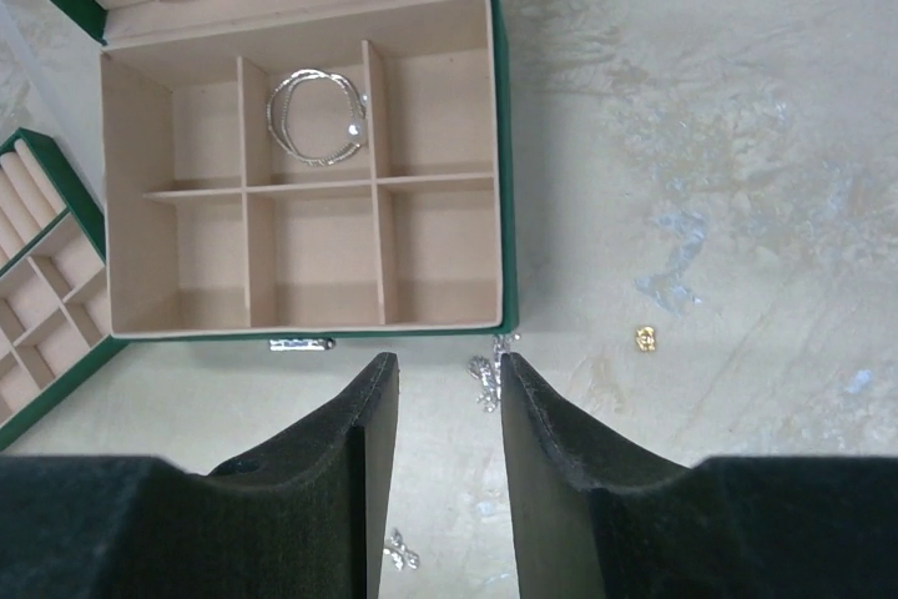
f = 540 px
<question>So in this frame, is the gripper off to the left or the right of the tiny gold stud?
(A) left
(B) right</question>
<answer>(A)</answer>
<question>Where is the tiny gold stud relative to the green jewelry box at (15, 342) in the image, left or right?
(A) right
(B) left</question>
<answer>(A)</answer>
<question>Would a 5 cm forward shift leave the gripper's fingertips short of the tiny gold stud?
(A) Yes
(B) No</question>
<answer>(A)</answer>
